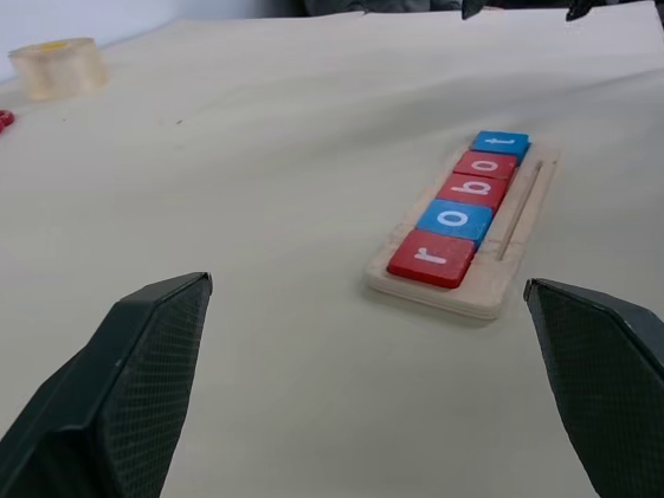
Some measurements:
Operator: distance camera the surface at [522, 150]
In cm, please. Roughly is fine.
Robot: 29 cm
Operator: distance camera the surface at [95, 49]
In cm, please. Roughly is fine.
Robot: 55 cm
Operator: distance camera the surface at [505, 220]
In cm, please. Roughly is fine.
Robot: 23 cm
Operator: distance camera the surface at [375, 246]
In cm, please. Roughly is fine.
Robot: 24 cm
